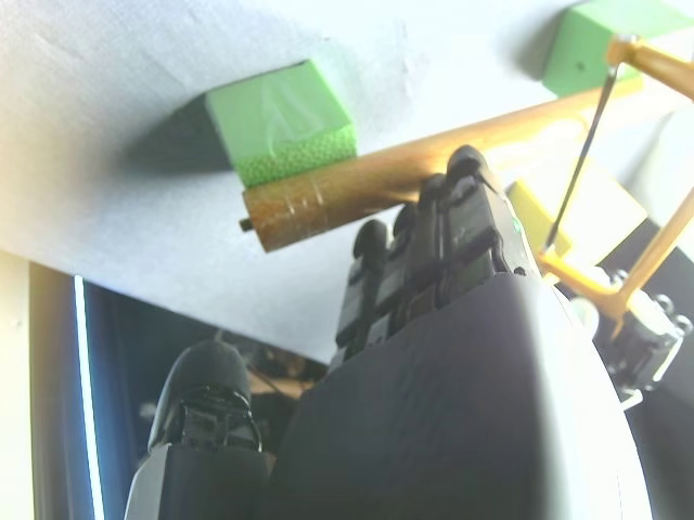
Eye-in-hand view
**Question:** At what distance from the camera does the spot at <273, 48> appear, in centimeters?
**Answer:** about 16.7 centimeters

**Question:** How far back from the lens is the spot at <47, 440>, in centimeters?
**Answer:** about 32.9 centimeters

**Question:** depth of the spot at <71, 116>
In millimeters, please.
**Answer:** about 154 millimeters

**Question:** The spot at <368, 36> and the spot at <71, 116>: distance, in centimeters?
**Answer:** about 14.3 centimeters

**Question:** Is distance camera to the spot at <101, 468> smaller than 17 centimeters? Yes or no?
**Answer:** no

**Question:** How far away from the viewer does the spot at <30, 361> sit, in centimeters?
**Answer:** about 37.1 centimeters

